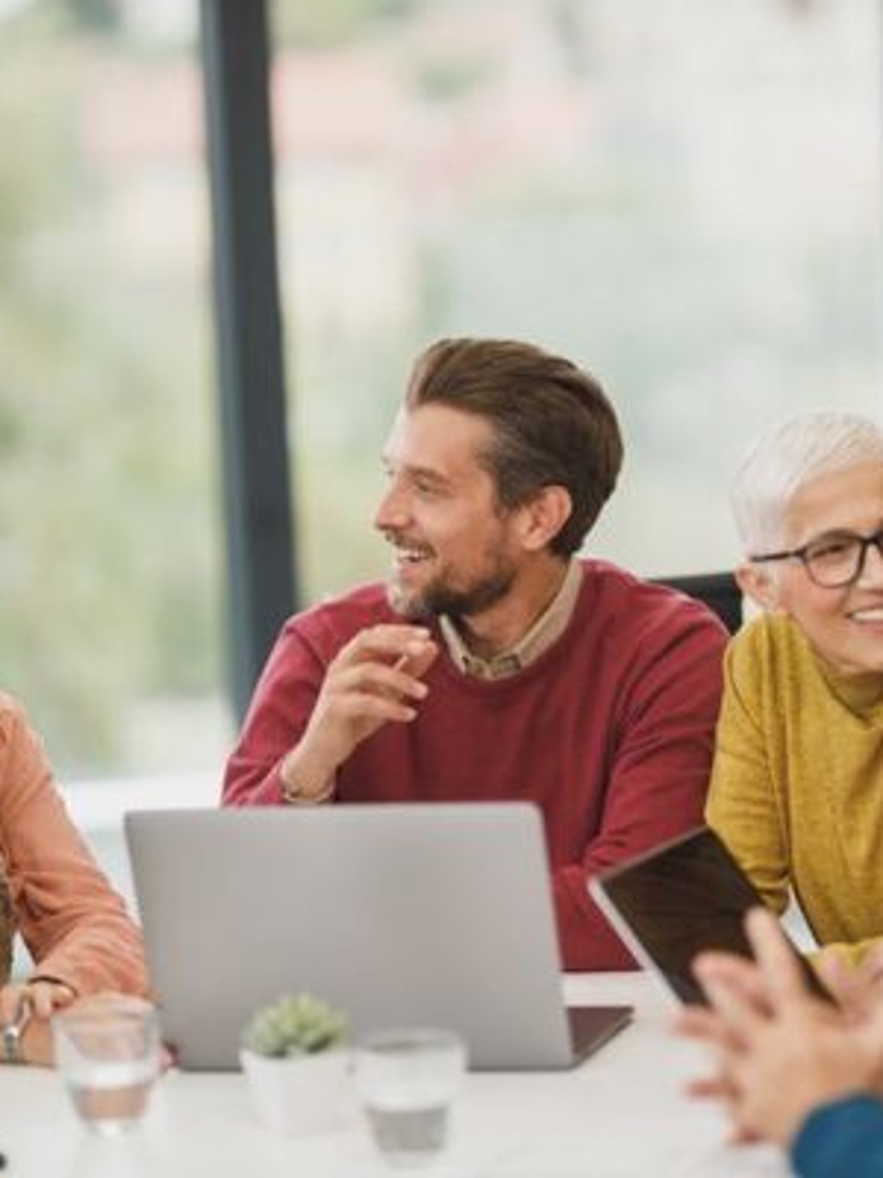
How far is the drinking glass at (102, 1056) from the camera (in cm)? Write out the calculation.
Edges: (108, 994), (108, 1134)
True size: about 10.5 cm
Size in pixels = 1134 - 994 = 140 px
Focal length: about 2780 px
Distance = focal length * true size / size in pixels = 2780 * 10.5 / 140 = 208.5 cm
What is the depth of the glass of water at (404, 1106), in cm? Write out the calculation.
Edges: (412, 1028), (412, 1168)
True size: about 9.8 cm
Size in pixels = 1168 - 1028 = 140 px
Distance = focal length * true size / size in pixels = 2780 * 9.8 / 140 = 194.6 cm
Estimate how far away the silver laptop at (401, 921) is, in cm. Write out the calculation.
Edges: (157, 1009), (616, 1009)
True size: about 36.1 cm
Size in pixels = 616 - 157 = 459 px
Distance = focal length * true size / size in pixels = 2780 * 36.1 / 459 = 218.6 cm
